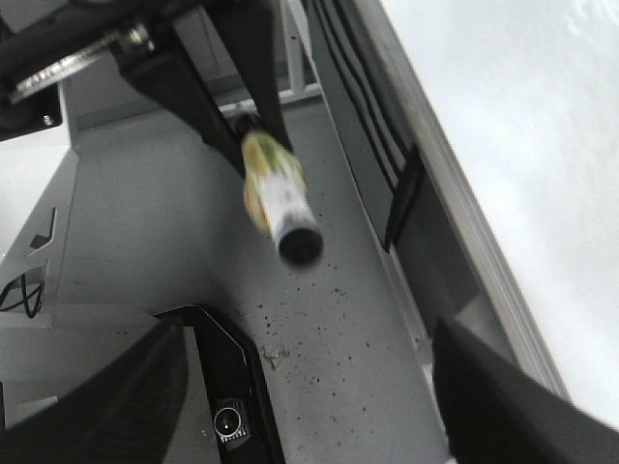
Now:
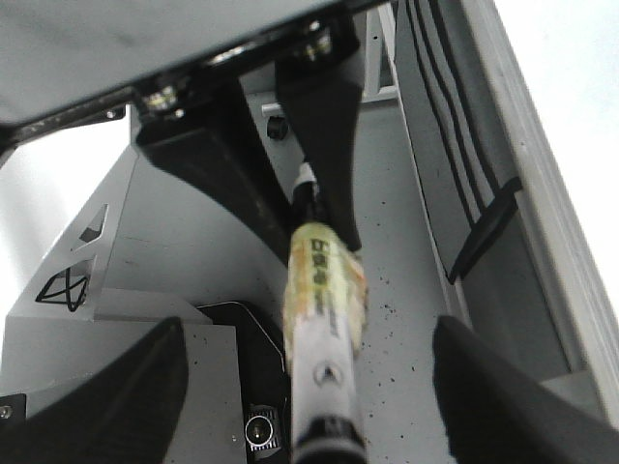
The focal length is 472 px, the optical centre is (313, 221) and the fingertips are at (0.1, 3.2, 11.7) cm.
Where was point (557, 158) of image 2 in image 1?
[435, 110]
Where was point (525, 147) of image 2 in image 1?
[411, 105]
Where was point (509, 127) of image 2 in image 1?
[398, 90]
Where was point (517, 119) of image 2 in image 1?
[403, 82]
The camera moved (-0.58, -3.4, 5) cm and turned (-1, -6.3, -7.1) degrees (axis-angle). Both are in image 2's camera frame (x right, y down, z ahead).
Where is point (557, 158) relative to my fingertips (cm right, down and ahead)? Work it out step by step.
In image 1: (435, 110)
Lens distortion: small
Without the rotation = (435, 110) rotated by (1, 6.3, 7.1) degrees = (507, 117)
Parallax in x = 507 − 557 = -50 px
Pixels from centre = 507 − 313 = 194 px
Depth = (focal length × move right − pixels from centre × move ahead) ÷ parallax = (472 × (-0.58) − 194 × 5) ÷ (-50) = (-273.76 − 970) ÷ (-50) = -1243.76 ÷ (-50) = 24.9 cm
Right of the camera = (x − centre x) × depth ÷ focal length = (557 − 313) × 24.9 ÷ 472 = 12.9 cm
Down from the camera = (y − centre y) × depth ÷ focal length = (158 − 221) × 24.9 ÷ 472 = -3.3 cm
From the fingertips = (right, down, depth) − fingertips = (12.9, -3.3, 24.9) − (0.1, 3.2, 11.7) = (12.8, -6.5, 13.2) cm
If I closed now, would that point be between the fingertips? no
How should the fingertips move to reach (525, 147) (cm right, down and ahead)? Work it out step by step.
In image 1: (411, 105)
Lens distortion: small
Without the rotation = (411, 105) rotated by (1, 6.3, 7.1) degrees = (482, 109)
Parallax in x = 482 − 525 = -43 px
Pixels from centre = 482 − 313 = 169 px
Depth = (focal length × move right − pixels from centre × move ahead) ÷ parallax = (472 × (-0.58) − 169 × 5) ÷ (-43) = (-273.76 − 845) ÷ (-43) = -1118.76 ÷ (-43) = 26.0 cm
Right of the camera = (x − centre x) × depth ÷ focal length = (525 − 313) × 26.0 ÷ 472 = 11.7 cm
Down from the camera = (y − centre y) × depth ÷ focal length = (147 − 221) × 26.0 ÷ 472 = -4.1 cm
From the fingertips = (right, down, depth) − fingertips = (11.7, -4.1, 26.0) − (0.1, 3.2, 11.7) = (11.6, -7.3, 14.3) cm
If I closed now, would that point be between the fingertips? no
